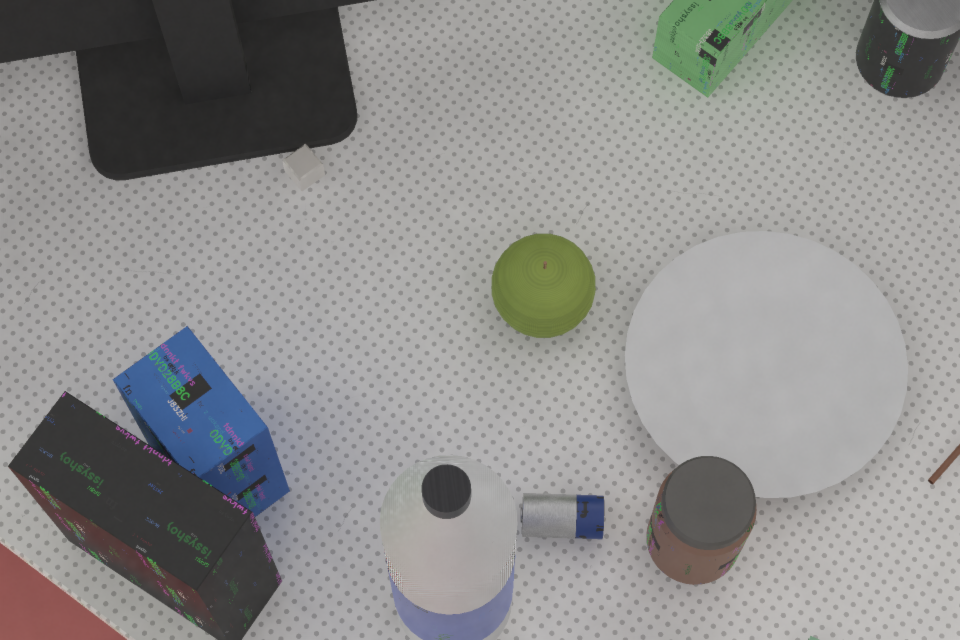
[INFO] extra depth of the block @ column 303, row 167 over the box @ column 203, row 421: 0.22 meters.
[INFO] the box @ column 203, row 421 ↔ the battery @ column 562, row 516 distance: 0.29 meters.
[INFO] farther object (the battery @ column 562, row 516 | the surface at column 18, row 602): The surface at column 18, row 602.
